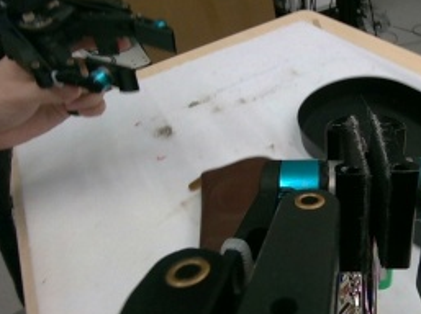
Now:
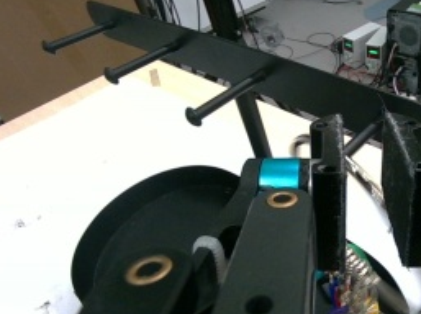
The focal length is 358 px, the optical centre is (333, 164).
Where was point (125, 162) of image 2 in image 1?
[309, 75]
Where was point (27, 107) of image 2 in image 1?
[169, 55]
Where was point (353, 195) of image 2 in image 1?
out of view
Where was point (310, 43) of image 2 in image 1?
[415, 33]
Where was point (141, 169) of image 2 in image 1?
[323, 80]
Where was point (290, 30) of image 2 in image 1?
[397, 19]
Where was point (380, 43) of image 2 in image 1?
out of view
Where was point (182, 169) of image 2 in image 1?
[365, 77]
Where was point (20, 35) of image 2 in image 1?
out of view
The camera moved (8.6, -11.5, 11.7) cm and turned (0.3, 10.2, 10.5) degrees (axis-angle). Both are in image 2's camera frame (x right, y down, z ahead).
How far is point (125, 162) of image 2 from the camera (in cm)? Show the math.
In image 1: (309, 75)
Lens distortion: small
Corrected for the turn = (309, 75) rotated by (-0.3, -10.2, -10.5) degrees = (228, 86)
Parallax in x = 228 - 125 = 103 px
Pixels from centre = 228 - 333 = -105 px
Depth = (focal length · move right - pixels from centre · move ahead) / parallax = (358 · 8.6 - (-105) · 11.7) / 103 = (3078.8 - (-1228.5)) / 103 = 4307.3 / 103 = 41.8 cm
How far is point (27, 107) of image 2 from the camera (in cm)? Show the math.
In image 1: (169, 55)
Lens distortion: too large to triangulate
Estimated depth ≈ 155.6 cm
